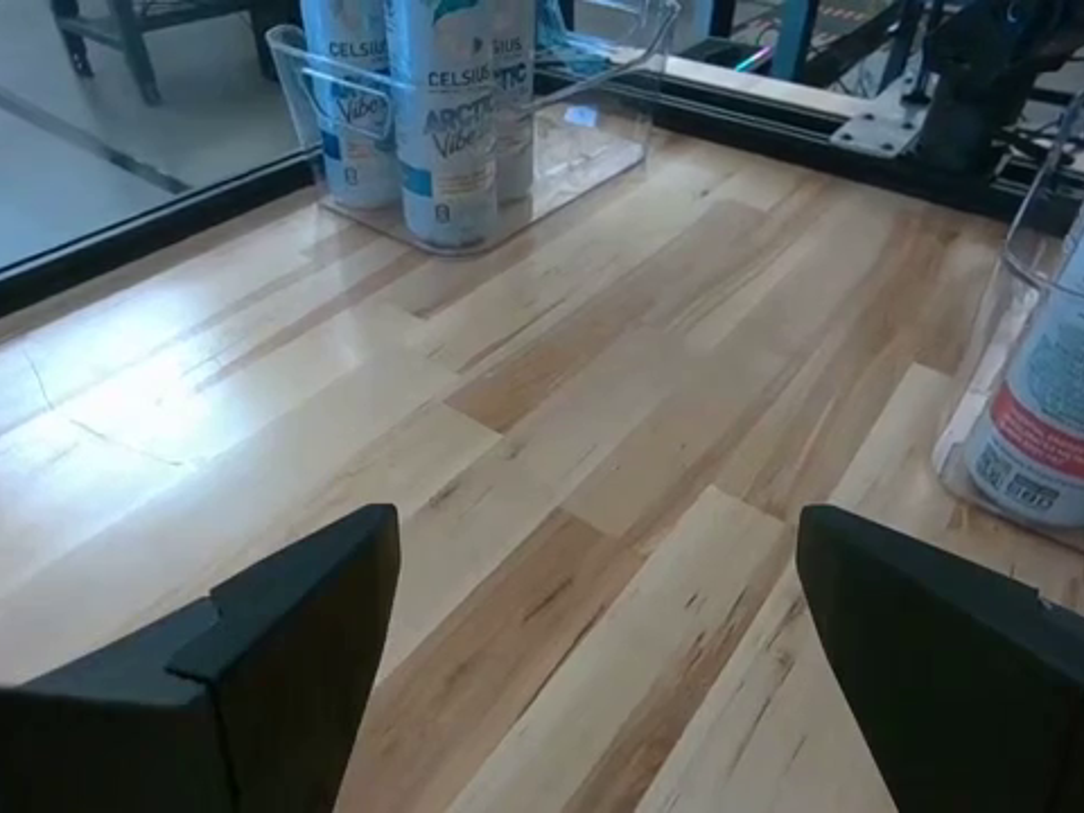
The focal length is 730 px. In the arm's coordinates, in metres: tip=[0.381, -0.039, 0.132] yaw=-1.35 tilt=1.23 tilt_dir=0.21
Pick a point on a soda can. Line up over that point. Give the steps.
Soda can: at (364, 102)
Spot straight below the gripper: below the picture
Error right in the picture: about -0.116 m
Error up in the picture: about 0.386 m
Picture right, in the arm's axes = (cos(yaw), sin(yaw)) = (cos(-1.35), sin(-1.35)) = (0.219, -0.976)
Picture up, in the arm's axes = (-sin(yaw), cos(yaw)) = (0.976, 0.219)
Move = error right * picture right + error up * picture up = -0.116 * (0.219, -0.976) + 0.386 * (0.976, 0.219) = (0.351, 0.198) m
New position = tip + move = (0.381, -0.039) + (0.351, 0.198) = (0.732, 0.159) m
Distance to move = sqrt(0.351^2 + 0.198^2) = 0.403 m
Lined up to begin with (within 0.02 m)? 0.403 >= 0.02, so no
